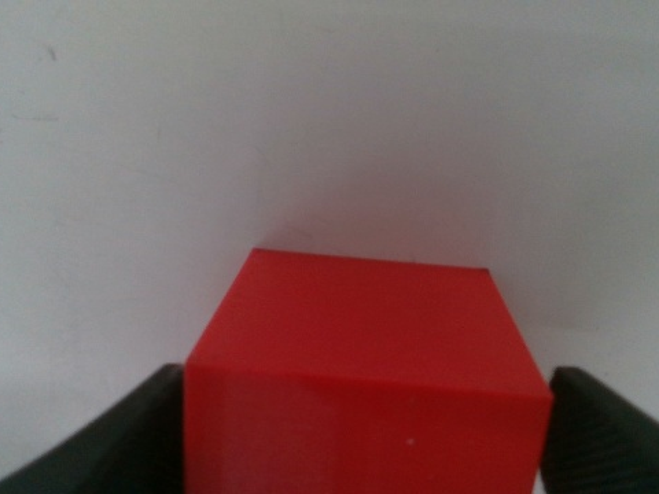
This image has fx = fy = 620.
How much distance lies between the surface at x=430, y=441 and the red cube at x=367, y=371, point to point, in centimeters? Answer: Approximately 1.4 cm.
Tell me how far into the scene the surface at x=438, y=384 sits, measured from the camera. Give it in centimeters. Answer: Approximately 8.8 cm.
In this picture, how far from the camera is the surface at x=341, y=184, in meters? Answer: Approximately 0.129 m.
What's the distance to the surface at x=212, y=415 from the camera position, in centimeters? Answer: Approximately 9.1 cm.
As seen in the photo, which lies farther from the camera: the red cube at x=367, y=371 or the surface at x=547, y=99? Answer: The surface at x=547, y=99.
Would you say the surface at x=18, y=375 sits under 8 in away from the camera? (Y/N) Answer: Y.
